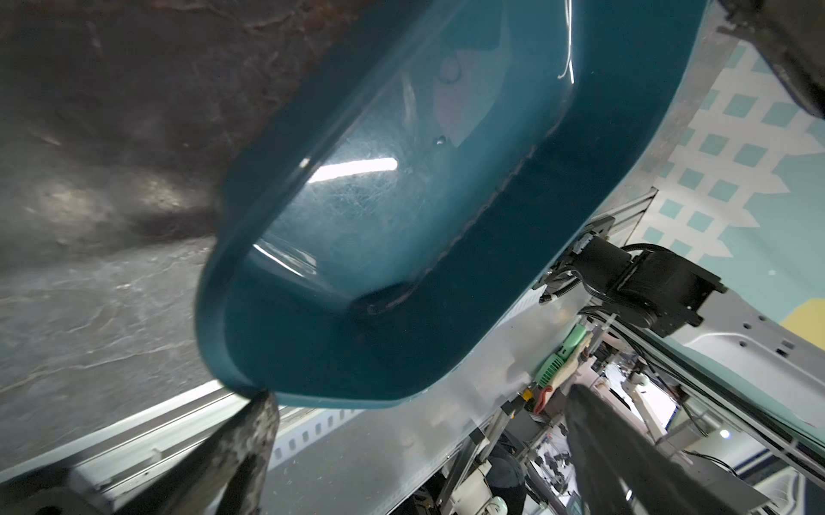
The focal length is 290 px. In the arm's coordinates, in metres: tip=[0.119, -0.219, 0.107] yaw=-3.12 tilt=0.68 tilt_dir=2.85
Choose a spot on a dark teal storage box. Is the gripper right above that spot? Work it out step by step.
Dark teal storage box: pixel (468, 124)
Spot straight below the gripper: (307, 262)
Offset right in the image ≈ 0.105 m
Offset up in the image ≈ 0.049 m
Image right, in the arm's axes = (cos(yaw), sin(yaw)) = (cos(-3.12), sin(-3.12)) = (-1.000, -0.022)
Image up, in the arm's axes = (-sin(yaw), cos(yaw)) = (0.022, -1.000)
Move = offset right * image right + offset up * image up = 0.105 * (-1.000, -0.022) + 0.049 * (0.022, -1.000) = (-0.104, -0.051) m
Goal = tip + move = (0.119, -0.219) + (-0.104, -0.051) = (0.015, -0.270) m
Distance to move = sqrt((-0.104)^2 + (-0.051)^2) = 0.116 m
Lined up (within 0.02 m)? 0.116 >= 0.02, so no
